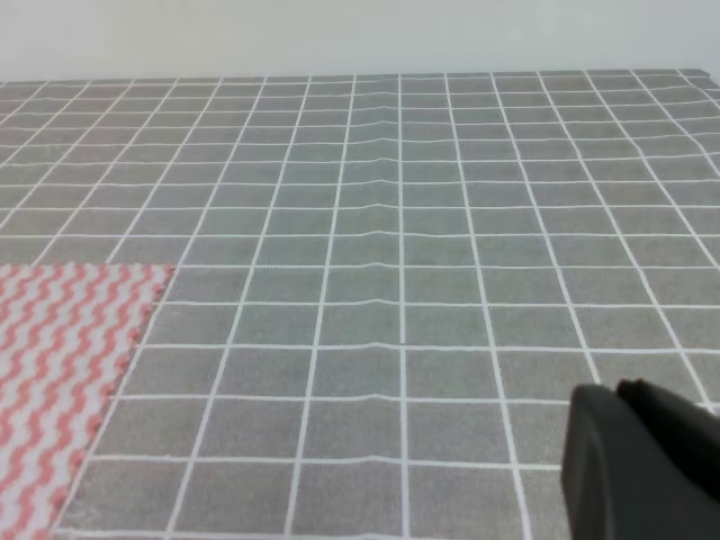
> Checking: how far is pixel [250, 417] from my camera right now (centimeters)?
31.9 cm
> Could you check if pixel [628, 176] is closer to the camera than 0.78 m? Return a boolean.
True
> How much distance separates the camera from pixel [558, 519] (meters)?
0.268 m
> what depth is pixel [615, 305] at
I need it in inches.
14.9 in
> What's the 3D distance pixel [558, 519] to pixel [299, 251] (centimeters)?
23.4 cm
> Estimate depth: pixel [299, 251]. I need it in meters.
0.439 m
